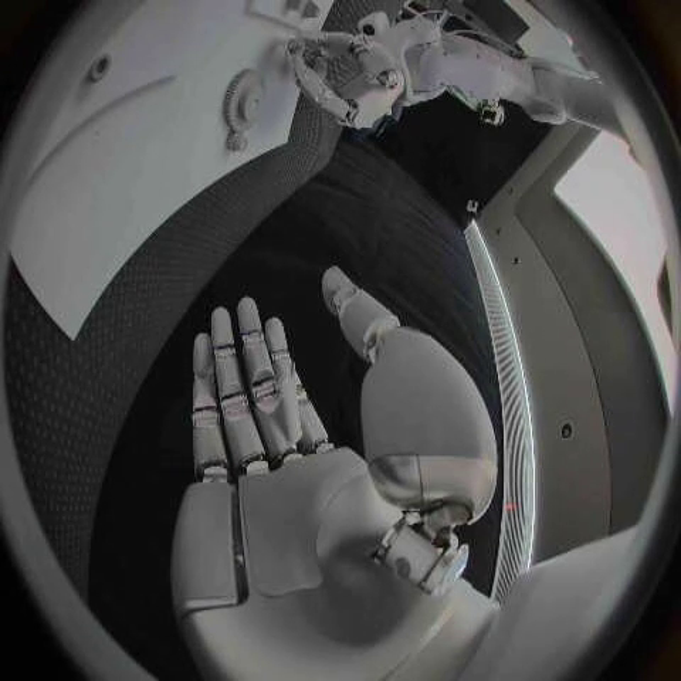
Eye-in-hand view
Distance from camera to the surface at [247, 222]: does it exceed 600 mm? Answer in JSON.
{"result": false}

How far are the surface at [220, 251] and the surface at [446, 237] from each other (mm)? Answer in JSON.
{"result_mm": 1754}

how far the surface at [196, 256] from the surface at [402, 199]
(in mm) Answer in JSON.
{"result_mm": 1432}

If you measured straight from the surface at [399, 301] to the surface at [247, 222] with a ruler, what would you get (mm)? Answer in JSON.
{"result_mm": 757}

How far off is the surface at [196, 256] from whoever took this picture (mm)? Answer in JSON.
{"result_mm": 211}

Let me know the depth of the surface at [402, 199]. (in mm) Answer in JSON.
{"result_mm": 1227}

